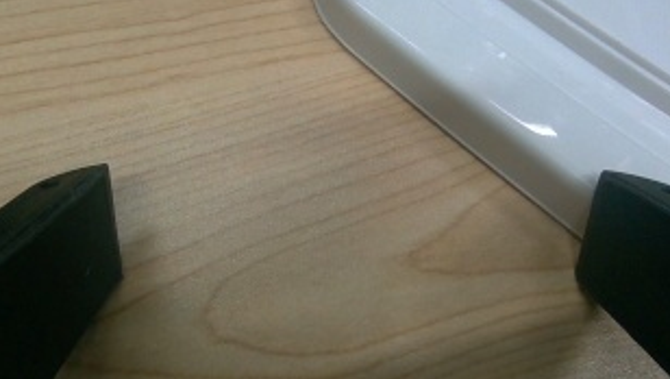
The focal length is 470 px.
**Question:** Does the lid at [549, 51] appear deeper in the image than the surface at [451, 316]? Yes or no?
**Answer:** yes

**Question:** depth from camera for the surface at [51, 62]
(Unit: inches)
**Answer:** Depth: 4.4 inches.

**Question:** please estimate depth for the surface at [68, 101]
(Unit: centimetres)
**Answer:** Roughly 10.7 centimetres from the viewpoint.

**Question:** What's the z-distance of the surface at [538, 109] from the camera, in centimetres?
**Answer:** I'd estimate 10.2 centimetres.

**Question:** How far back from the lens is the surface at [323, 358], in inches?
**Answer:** Approximately 3.6 inches.

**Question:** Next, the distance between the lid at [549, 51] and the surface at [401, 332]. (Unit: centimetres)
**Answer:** I get 7.7 centimetres.

